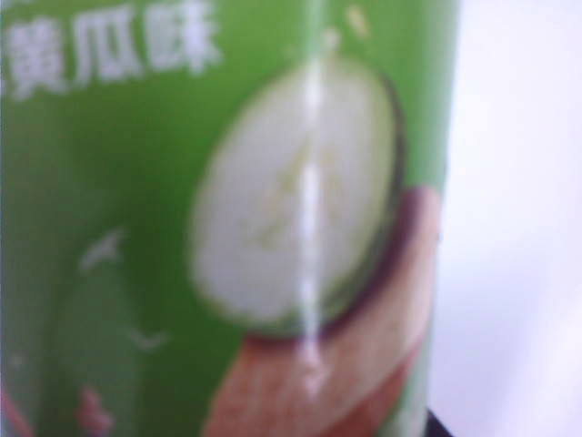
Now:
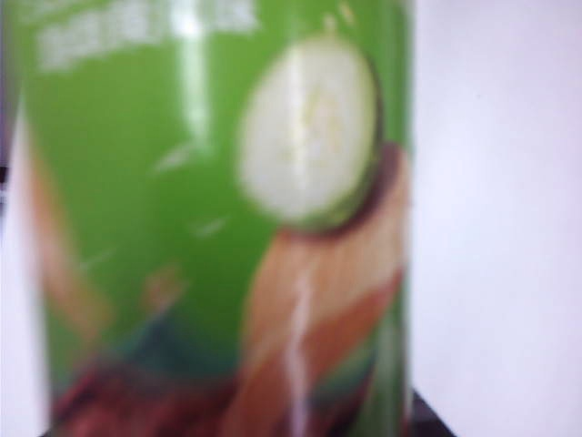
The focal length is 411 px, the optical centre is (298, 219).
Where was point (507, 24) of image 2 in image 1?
out of view
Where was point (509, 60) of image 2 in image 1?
out of view
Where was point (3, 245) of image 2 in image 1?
out of view
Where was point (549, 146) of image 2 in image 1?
out of view
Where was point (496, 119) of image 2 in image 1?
out of view
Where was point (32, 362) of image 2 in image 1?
out of view
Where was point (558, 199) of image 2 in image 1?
out of view
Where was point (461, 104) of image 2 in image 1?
out of view
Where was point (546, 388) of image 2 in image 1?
out of view
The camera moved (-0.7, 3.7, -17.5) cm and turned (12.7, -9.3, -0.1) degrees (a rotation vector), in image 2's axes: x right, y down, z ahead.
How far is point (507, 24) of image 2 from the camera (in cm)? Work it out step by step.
Match in image 1: out of view, so can't triangulate
Depth ≈ 26.0 cm
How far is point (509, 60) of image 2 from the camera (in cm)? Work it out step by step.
Match in image 1: out of view, so can't triangulate
Depth ≈ 26.0 cm
